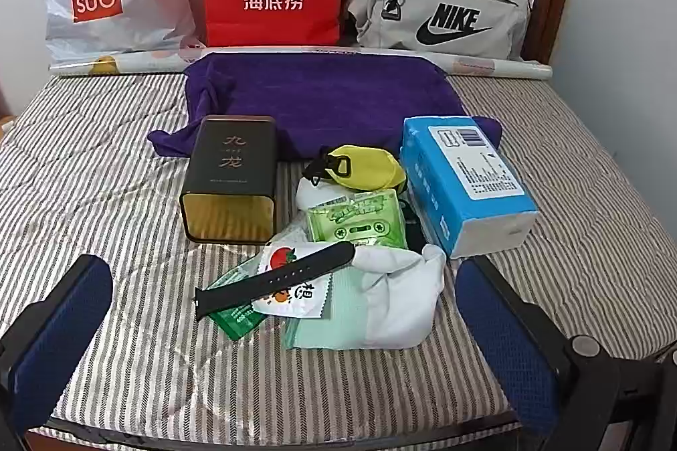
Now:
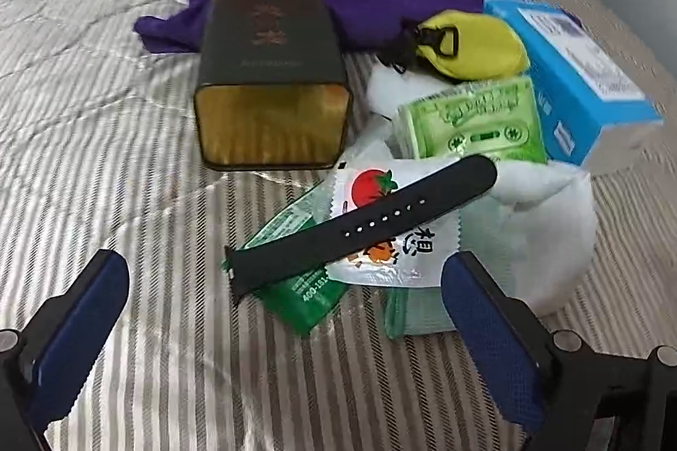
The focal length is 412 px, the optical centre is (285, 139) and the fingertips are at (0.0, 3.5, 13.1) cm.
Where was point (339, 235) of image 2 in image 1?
[259, 284]
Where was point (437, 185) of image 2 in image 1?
[318, 259]
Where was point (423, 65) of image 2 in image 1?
[331, 179]
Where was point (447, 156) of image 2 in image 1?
[331, 241]
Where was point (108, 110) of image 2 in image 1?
[129, 196]
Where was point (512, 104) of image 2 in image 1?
[378, 209]
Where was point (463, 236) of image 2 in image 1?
[331, 290]
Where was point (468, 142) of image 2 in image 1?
[348, 233]
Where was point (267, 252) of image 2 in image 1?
[218, 292]
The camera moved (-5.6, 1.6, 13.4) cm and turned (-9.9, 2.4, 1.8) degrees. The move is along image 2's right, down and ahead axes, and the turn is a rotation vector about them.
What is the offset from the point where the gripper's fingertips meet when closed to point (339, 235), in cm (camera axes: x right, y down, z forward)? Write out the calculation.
Match in image 1: (259, 284)
Lens distortion: small
Corrected for the turn = (259, 284) rotated by (9.9, -2.4, -1.8) degrees = (246, 209)
Parallax in x = 246 − 339 = -93 px
Pixels from centre = 246 − 285 = -39 px
Depth = (focal length × move right − pixels from centre × move ahead) / parallax = (412 × (-5.6) − (-39) × 13.4) / (-93) = (-2307.2 − (-522.6)) / (-93) = -1784.6 / (-93) = 19.2 cm
Right of the camera ≈ 2.6 cm
Down from the camera ≈ 4.6 cm
From the fingertips = (right, down, depth) − fingertips = (2.6, 4.6, 19.2) − (0.0, 3.5, 13.1) = (2.6, 1.1, 6.1) cm
Between the fingers? no
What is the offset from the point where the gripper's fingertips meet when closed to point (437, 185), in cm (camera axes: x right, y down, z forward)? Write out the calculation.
Match in image 1: (318, 259)
Lens distortion: small
Corrected for the turn = (318, 259) rotated by (9.9, -2.4, -1.8) degrees = (302, 184)
Parallax in x = 302 − 437 = -135 px
Pixels from centre = 302 − 285 = 17 px
Depth = (focal length × move right − pixels from centre × move ahead) / parallax = (412 × (-5.6) − 17 × 13.4) / (-135) = (-2307.2 − 227.8) / (-135) = -2535 / (-135) = 18.8 cm
Right of the camera ≈ 7.3 cm
Down from the camera ≈ 2.2 cm
From the fingertips = (right, down, depth) − fingertips = (7.3, 2.2, 18.8) − (0.0, 3.5, 13.1) = (7.3, -1.3, 5.7) cm
Between the fingers? no
